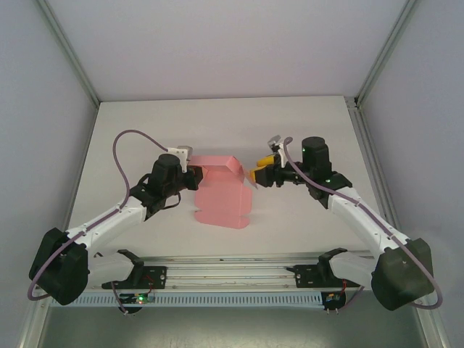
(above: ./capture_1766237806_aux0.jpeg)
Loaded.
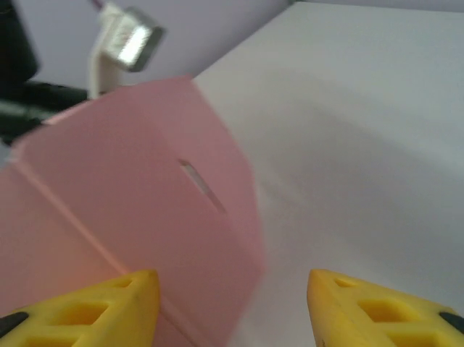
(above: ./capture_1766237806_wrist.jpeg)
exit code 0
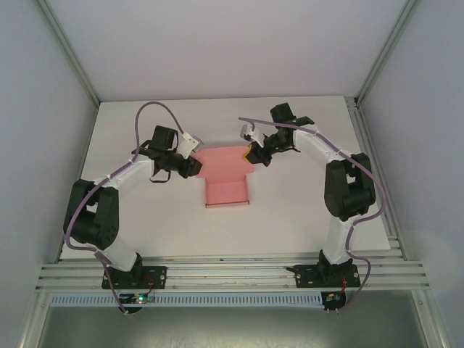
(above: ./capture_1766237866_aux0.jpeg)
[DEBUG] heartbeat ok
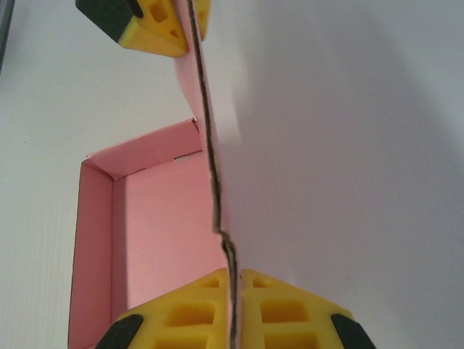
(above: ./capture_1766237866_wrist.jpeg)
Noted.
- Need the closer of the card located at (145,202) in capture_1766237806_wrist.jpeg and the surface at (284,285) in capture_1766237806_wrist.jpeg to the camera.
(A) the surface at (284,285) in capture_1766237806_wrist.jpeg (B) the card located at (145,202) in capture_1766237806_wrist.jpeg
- B
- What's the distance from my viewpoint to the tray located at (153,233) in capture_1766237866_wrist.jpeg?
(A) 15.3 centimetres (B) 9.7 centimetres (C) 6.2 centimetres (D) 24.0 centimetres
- D
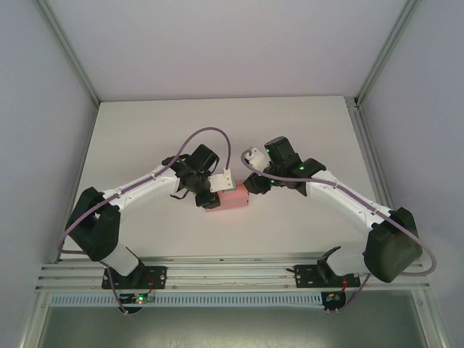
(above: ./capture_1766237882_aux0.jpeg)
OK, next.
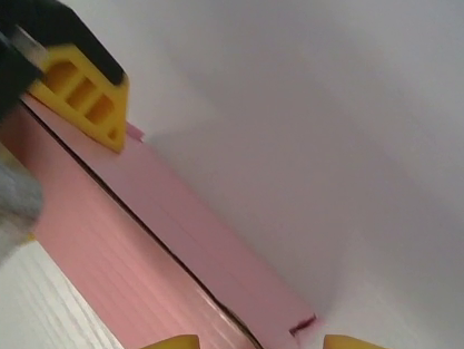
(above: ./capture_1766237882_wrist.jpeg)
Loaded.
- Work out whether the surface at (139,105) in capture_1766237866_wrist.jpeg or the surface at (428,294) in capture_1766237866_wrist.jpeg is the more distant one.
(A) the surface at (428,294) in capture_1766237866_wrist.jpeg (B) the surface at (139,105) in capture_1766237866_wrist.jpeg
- B
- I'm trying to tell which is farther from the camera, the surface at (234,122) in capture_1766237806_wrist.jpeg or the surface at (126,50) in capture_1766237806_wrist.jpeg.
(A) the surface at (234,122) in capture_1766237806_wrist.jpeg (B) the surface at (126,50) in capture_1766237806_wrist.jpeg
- A
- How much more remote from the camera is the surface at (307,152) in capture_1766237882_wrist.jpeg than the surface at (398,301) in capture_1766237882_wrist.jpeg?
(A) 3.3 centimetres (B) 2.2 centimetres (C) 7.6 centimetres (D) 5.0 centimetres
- A
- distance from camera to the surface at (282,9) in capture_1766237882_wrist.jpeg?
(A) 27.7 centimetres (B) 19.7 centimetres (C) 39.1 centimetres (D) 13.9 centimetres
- A
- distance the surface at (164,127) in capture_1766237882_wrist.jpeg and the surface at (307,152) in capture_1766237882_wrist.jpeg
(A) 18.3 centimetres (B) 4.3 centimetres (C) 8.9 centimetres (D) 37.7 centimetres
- C
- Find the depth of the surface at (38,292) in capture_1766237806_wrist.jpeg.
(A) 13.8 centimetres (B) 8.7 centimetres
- B
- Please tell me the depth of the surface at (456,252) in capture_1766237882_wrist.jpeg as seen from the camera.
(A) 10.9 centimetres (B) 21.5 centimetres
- B
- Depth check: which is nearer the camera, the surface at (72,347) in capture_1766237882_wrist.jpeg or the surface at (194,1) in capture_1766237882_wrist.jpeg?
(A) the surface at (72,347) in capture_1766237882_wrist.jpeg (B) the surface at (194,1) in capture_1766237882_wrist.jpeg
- A
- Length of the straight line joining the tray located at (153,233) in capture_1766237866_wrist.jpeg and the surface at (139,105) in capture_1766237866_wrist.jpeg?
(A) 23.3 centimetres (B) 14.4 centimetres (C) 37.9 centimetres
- B
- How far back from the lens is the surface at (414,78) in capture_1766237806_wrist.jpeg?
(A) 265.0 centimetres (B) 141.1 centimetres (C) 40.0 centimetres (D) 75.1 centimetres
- C
